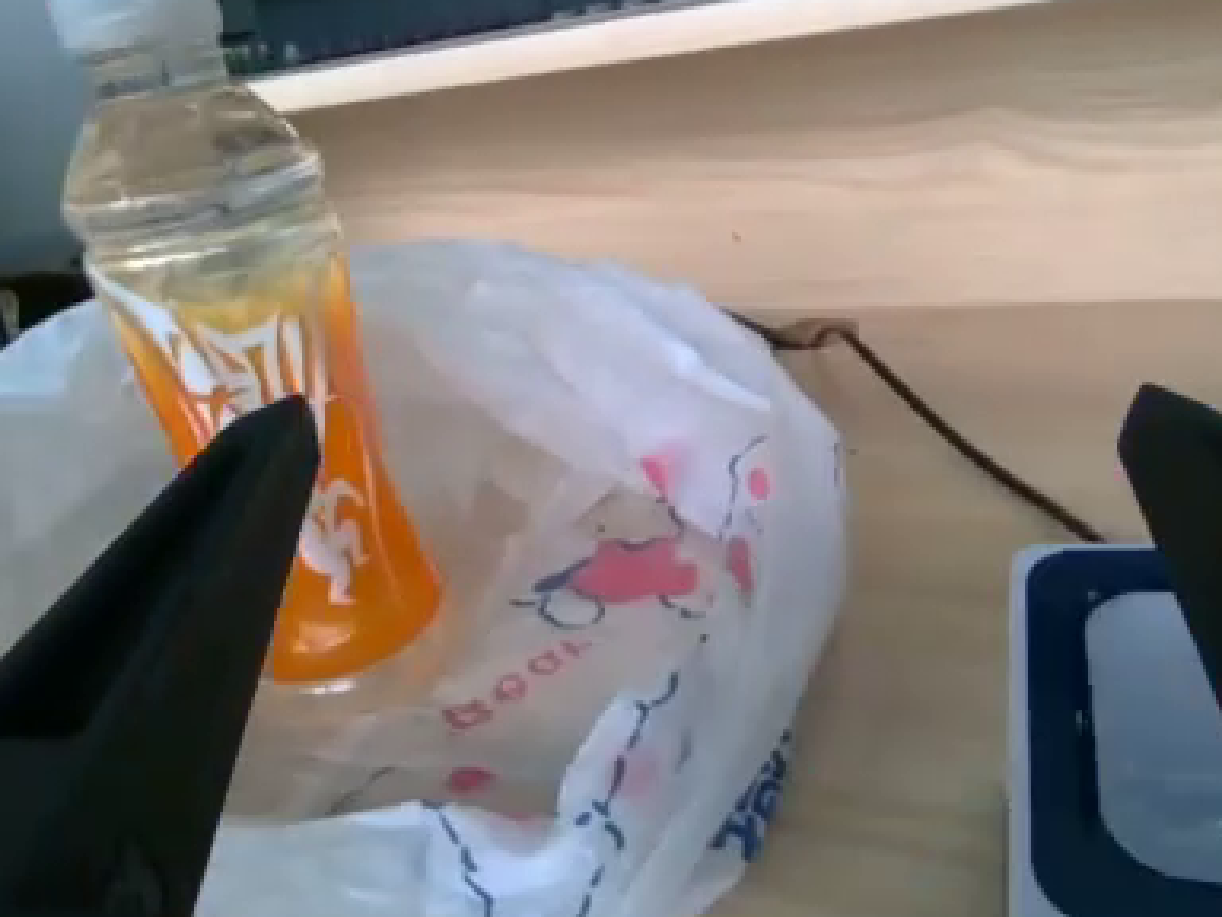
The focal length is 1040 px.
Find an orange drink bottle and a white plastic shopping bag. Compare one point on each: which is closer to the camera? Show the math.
Orange drink bottle: at (243, 374), depth ≈ 28.4 cm
White plastic shopping bag: at (590, 660), depth ≈ 33.4 cm
Comparison: 28.4 < 33.4
Answer: orange drink bottle
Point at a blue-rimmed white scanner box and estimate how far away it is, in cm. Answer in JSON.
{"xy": [1169, 756], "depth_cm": 17.8}
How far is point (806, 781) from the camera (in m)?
0.272
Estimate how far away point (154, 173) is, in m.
0.262
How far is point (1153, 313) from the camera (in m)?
0.500
